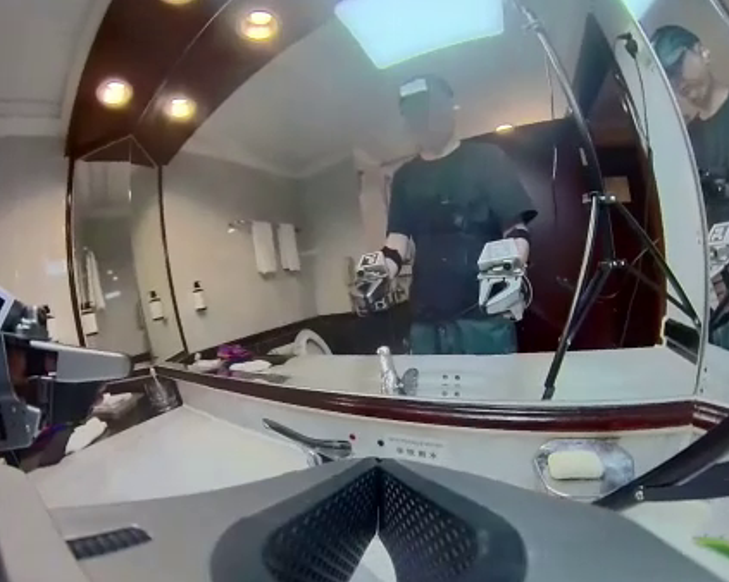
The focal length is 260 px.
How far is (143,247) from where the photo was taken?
1.166 meters

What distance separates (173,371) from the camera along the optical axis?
74.6cm

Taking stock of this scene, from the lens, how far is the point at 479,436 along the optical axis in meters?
0.273

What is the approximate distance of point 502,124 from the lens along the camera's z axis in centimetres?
146.2

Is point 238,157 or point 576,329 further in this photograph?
point 238,157

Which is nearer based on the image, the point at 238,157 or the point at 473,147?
the point at 473,147

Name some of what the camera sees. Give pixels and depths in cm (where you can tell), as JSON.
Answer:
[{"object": "faucet", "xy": [297, 439]}, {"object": "soap dish", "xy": [583, 469], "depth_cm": 16.9}]

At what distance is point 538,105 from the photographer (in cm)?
134.9

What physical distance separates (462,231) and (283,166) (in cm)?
174.7

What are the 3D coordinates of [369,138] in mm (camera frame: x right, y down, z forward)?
(28, -1176, 1884)

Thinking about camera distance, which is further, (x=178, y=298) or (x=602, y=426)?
(x=178, y=298)

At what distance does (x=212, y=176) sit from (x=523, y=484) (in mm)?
2017

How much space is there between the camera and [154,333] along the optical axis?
1175 millimetres

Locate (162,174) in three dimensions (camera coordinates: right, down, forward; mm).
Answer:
(-1148, -690, 1250)

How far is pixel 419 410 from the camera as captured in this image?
31.4 cm

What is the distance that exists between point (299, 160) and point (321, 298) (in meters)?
1.172

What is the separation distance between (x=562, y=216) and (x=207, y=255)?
2.125 meters

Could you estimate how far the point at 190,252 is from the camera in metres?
1.370
